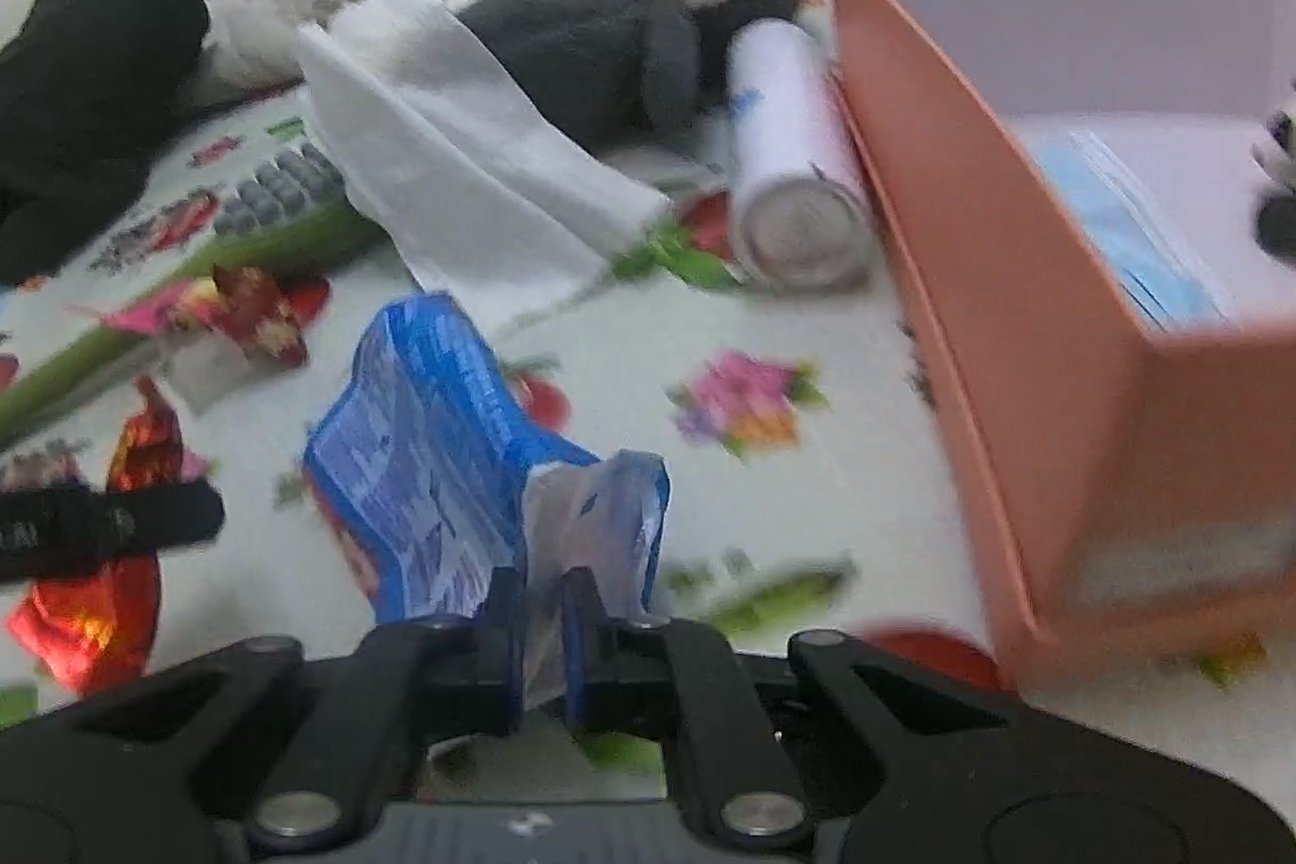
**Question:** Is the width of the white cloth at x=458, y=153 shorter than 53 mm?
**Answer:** no

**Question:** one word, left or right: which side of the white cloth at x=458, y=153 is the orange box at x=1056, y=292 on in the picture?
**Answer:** right

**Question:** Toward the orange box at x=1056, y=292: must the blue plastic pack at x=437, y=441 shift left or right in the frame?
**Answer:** right

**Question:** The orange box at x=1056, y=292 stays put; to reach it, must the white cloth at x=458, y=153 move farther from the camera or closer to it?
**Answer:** closer

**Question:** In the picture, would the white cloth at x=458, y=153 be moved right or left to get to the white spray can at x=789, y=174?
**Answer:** right

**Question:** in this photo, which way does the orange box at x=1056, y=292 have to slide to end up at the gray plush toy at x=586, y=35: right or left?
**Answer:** left

